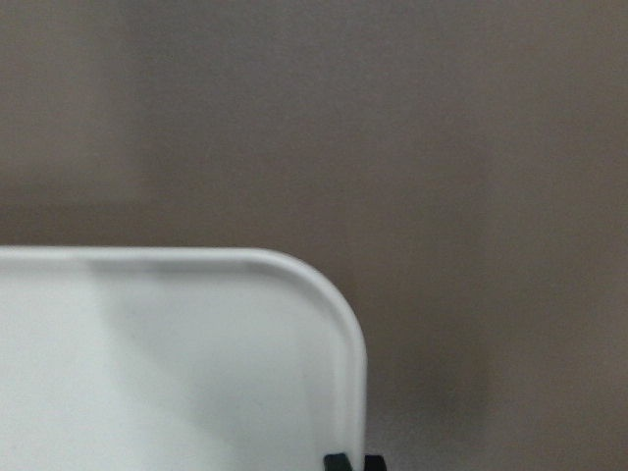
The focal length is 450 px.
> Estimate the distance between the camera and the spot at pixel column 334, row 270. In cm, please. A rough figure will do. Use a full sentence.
Seen from the camera, the spot at pixel column 334, row 270 lies at a depth of 16 cm.
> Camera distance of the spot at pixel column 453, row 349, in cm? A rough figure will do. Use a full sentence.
In camera coordinates, the spot at pixel column 453, row 349 has a depth of 16 cm.
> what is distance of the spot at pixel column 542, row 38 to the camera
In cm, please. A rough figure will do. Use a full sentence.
From the viewpoint of this photo, the spot at pixel column 542, row 38 is 14 cm away.
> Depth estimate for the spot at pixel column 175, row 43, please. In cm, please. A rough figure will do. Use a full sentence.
Along the camera's viewing axis, the spot at pixel column 175, row 43 is 14 cm out.
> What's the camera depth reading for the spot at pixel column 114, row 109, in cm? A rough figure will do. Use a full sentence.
The spot at pixel column 114, row 109 sits 15 cm from the camera.
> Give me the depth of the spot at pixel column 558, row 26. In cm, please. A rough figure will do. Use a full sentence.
The spot at pixel column 558, row 26 appears at a camera distance of 14 cm.
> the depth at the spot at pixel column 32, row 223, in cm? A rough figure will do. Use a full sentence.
Relative to the camera, the spot at pixel column 32, row 223 sits at a depth of 16 cm.
